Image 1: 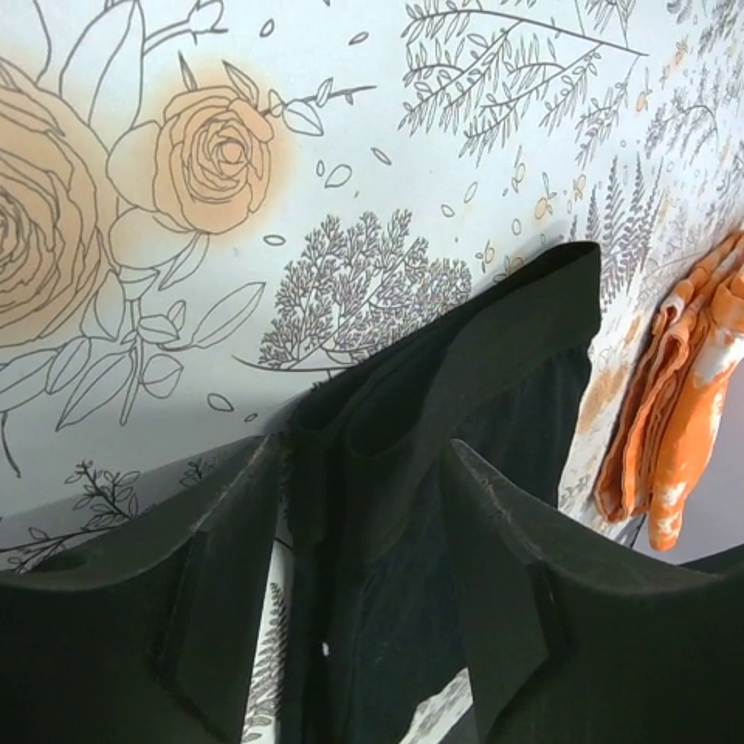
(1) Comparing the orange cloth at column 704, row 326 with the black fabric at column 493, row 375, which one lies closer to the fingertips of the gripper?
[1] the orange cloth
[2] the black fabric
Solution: 2
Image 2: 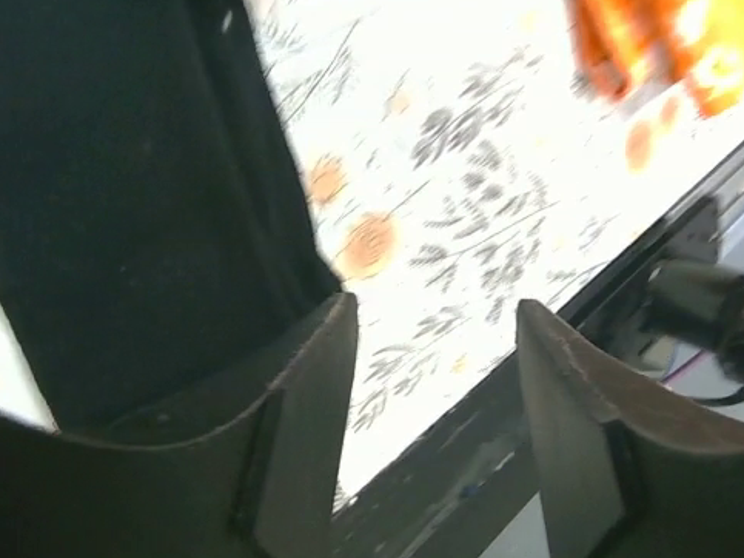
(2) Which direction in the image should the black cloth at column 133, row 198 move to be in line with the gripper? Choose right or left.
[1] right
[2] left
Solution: 1
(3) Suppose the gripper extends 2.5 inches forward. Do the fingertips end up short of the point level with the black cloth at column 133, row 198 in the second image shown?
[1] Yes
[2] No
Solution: 2
